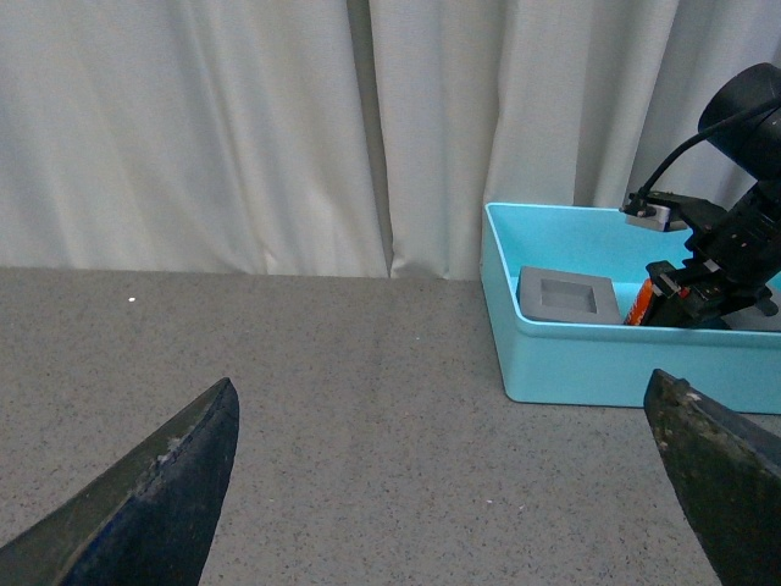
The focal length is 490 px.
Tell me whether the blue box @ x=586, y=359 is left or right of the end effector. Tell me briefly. Right, that's it.
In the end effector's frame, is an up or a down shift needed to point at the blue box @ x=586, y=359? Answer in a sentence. You'd move down.
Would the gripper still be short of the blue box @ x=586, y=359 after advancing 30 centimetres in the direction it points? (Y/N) N
